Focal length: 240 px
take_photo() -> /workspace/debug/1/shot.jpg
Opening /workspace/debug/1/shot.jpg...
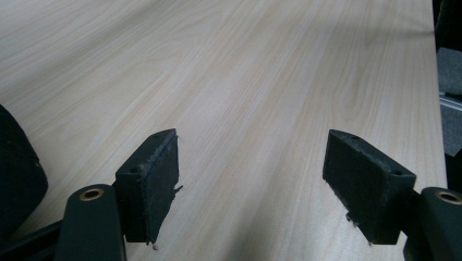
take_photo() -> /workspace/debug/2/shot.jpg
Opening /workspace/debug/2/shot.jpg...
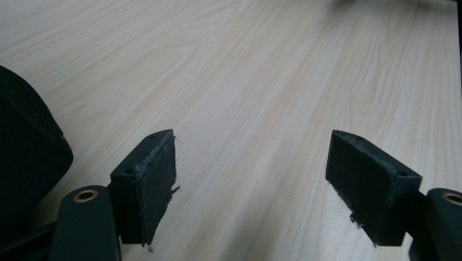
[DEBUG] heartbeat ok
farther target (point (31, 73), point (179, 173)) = Point (31, 73)
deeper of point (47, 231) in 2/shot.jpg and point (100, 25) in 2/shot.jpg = Point (100, 25) in 2/shot.jpg
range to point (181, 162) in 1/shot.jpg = 160 mm
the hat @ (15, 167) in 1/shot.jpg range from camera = 93 mm
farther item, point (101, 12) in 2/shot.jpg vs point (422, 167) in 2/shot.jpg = Point (101, 12) in 2/shot.jpg
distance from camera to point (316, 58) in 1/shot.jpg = 235 mm
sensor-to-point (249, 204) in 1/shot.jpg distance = 145 mm
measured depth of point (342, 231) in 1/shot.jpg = 137 mm
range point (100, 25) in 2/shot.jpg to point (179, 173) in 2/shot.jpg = 193 mm
